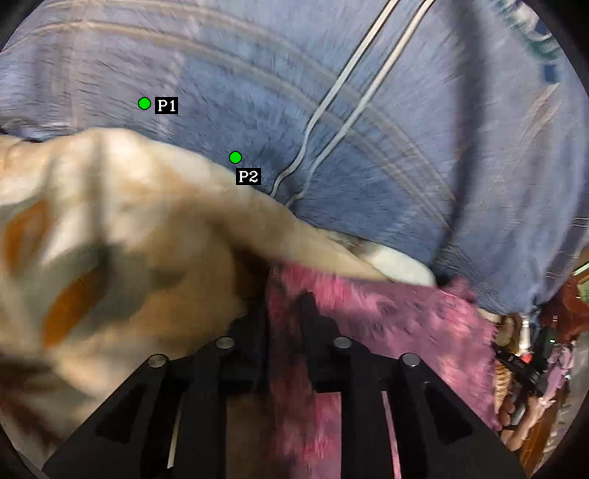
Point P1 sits seven centimetres from the camera.
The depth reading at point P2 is ten centimetres.
